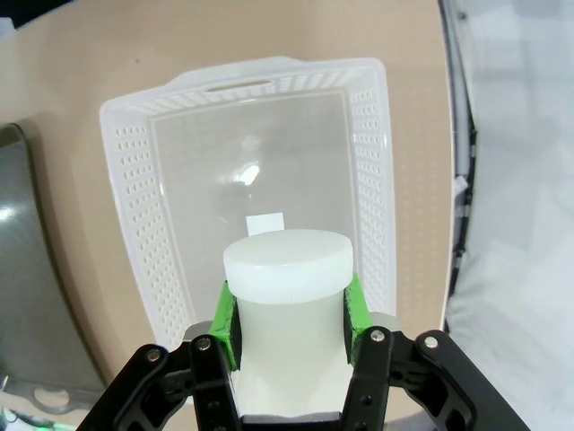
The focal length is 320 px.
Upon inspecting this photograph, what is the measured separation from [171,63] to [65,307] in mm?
301

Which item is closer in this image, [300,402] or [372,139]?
[300,402]

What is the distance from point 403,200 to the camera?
0.32m

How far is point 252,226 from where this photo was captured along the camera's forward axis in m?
0.31

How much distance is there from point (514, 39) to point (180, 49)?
115.9cm

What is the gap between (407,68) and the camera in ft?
0.91

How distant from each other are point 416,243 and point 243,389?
258 mm

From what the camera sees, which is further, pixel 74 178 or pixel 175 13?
pixel 74 178

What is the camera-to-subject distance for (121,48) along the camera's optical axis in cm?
25.5

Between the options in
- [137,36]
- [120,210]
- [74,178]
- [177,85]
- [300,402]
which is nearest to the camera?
[300,402]

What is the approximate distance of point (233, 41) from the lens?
0.26 metres

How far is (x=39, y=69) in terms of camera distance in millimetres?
250

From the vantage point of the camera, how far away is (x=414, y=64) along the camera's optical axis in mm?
276

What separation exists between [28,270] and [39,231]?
6.6 centimetres

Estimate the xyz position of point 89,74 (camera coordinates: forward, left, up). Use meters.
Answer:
(0.259, 0.199, 0.150)

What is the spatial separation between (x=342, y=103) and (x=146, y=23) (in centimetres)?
20.6

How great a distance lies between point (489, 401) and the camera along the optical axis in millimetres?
68

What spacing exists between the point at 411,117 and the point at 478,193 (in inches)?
45.07

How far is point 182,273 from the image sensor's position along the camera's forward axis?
1.056 feet

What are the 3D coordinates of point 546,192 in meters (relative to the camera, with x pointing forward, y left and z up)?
(0.845, -0.873, 0.108)

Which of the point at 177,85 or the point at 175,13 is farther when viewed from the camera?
the point at 175,13

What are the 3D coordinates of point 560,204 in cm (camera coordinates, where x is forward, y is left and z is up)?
(78.2, -88.2, 6.6)

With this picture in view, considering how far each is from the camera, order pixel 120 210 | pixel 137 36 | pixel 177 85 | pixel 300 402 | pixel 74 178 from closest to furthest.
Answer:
pixel 300 402
pixel 177 85
pixel 120 210
pixel 137 36
pixel 74 178
